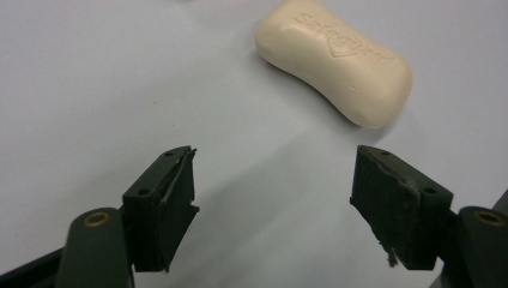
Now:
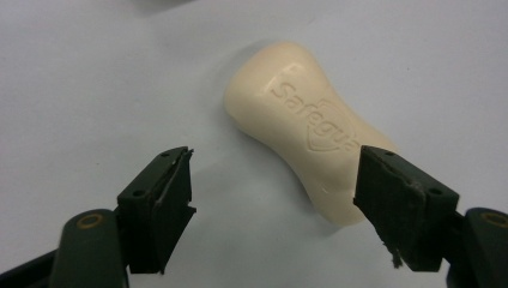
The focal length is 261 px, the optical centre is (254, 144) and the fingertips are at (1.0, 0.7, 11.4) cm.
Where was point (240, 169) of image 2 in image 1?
[275, 101]
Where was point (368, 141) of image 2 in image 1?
[379, 50]
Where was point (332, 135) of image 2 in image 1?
[348, 44]
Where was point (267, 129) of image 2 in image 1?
[295, 50]
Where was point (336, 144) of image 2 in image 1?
[353, 51]
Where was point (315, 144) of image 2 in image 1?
[337, 52]
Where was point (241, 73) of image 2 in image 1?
[269, 15]
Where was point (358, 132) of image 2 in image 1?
[369, 43]
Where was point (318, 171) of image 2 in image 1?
[343, 75]
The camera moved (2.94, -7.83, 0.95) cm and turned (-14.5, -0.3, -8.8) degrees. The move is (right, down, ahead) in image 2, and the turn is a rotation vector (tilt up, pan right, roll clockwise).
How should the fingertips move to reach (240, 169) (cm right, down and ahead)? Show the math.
Same point in image 1: (275, 101)
Lens distortion: small
Corrected for the turn = (275, 101) rotated by (14.5, 0.3, 8.8) degrees = (290, 33)
Shift in y = 33 − 169 = -136 px
Pixels from centre = 33 − 144 = -111 px
Depth = (focal length × move down − pixels from centre × move ahead) / shift = (261 × (-7.83) − (-111) × 0.95) / (-136) = (-2043.63 − (-105.45)) / (-136) = -1938.18 / (-136) = 14.3 cm
Right of the camera = (x − centre x) × depth / focal length = (240 − 254) × 14.3 / 261 = -0.8 cm
Down from the camera = (y − centre y) × depth / focal length = (169 − 144) × 14.3 / 261 = 1.4 cm
From the fingertips = (right, down, depth) − fingertips = (-0.8, 1.4, 14.3) − (1.0, 0.7, 11.4) = (-1.8, 0.7, 2.9) cm
Would the fingertips close on that exact spot? no
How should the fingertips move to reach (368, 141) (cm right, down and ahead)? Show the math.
Same point in image 1: (379, 50)
Lens distortion: small
Corrected for the turn = (379, 50) rotated by (14.5, 0.3, 8.8) degrees = (417, -10)
Shift in y = -10 − 141 = -151 px
Pixels from centre = -10 − 144 = -154 px
Depth = (focal length × move down − pixels from centre × move ahead) / shift = (261 × (-7.83) − (-154) × 0.95) / (-151) = (-2043.63 − (-146.3)) / (-151) = -1897.33 / (-151) = 12.6 cm
Right of the camera = (x − centre x) × depth / focal length = (368 − 254) × 12.6 / 261 = 5.5 cm
Down from the camera = (y − centre y) × depth / focal length = (141 − 144) × 12.6 / 261 = -0.1 cm
From the fingertips = (right, down, depth) − fingertips = (5.5, -0.1, 12.6) − (1.0, 0.7, 11.4) = (4.5, -0.8, 1.2) cm
Would the fingertips close on that exact spot? maybe
